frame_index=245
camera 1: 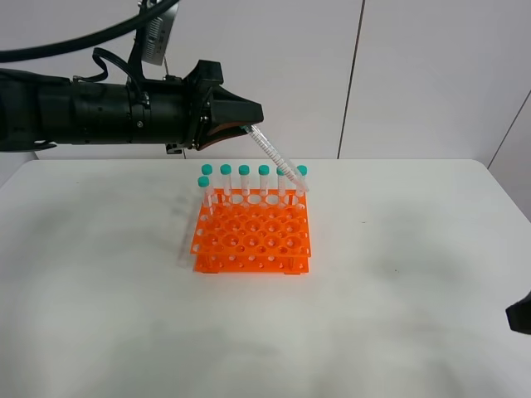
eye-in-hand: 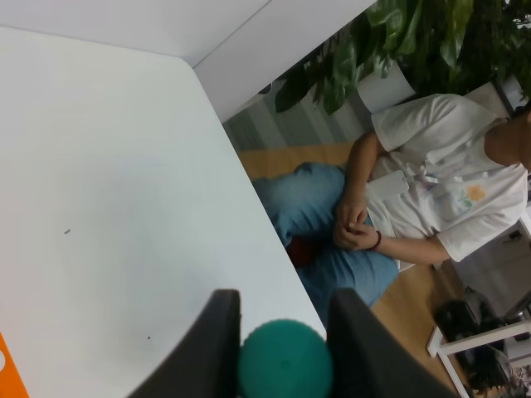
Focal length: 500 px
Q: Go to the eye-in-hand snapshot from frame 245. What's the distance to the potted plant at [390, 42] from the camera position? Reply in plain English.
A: I'd estimate 56.4 inches.
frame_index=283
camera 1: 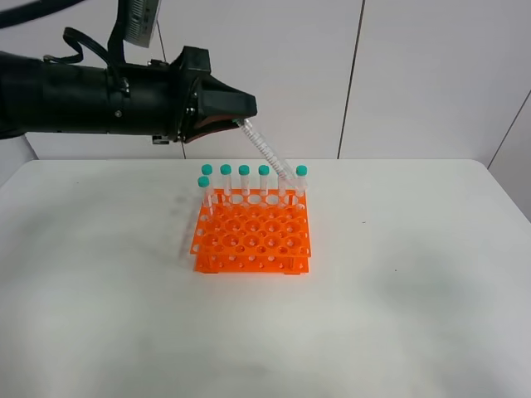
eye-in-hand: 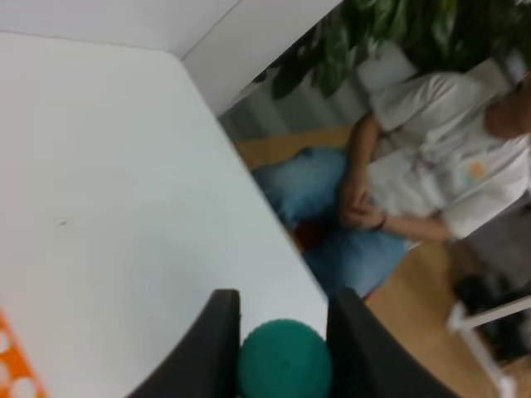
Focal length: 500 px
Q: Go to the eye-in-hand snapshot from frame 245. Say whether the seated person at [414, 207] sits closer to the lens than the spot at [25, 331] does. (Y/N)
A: N.
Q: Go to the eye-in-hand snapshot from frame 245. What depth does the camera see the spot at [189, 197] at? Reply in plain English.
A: Maybe 23.5 inches.
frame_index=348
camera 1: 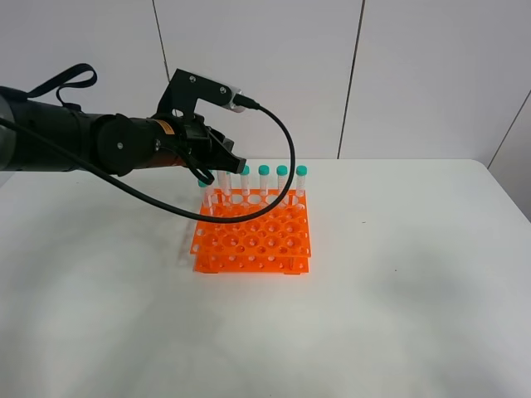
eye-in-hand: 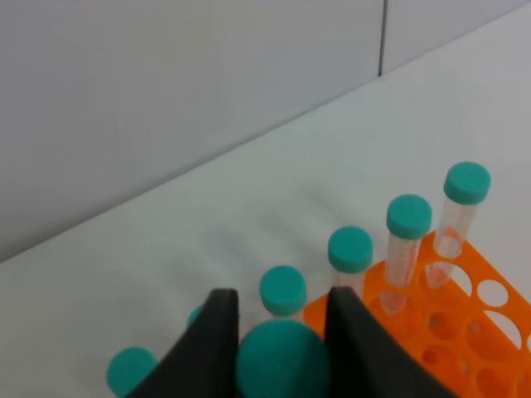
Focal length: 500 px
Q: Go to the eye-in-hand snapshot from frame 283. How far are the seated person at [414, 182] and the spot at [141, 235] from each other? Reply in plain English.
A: It comes to 36.9 inches.
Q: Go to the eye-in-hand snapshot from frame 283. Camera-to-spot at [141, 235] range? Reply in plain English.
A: Its depth is about 20.8 inches.
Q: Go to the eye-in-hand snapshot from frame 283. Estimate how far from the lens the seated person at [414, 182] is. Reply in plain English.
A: Roughly 51.5 inches.
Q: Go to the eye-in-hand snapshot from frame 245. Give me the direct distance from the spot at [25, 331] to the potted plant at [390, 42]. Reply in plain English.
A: Somewhere around 51.3 inches.
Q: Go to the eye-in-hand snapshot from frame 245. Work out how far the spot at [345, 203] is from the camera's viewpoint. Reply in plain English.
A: Close to 50.7 inches.
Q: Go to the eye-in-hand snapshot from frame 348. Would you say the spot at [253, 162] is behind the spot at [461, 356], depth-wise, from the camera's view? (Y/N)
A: Y.
